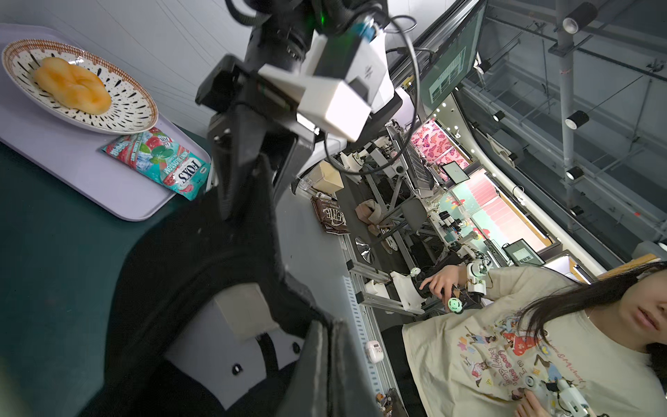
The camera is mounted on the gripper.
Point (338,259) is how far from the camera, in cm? Estimated at 80.4 cm.
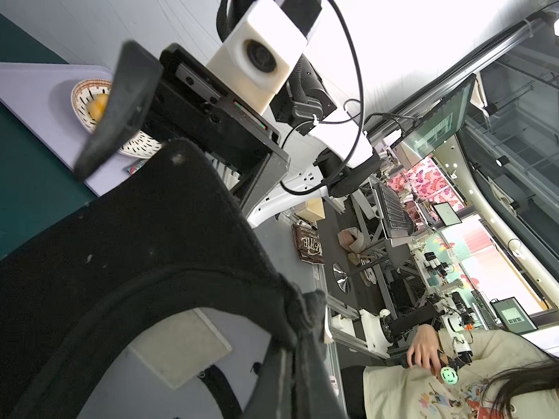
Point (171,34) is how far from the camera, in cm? Estimated at 56.5 cm.
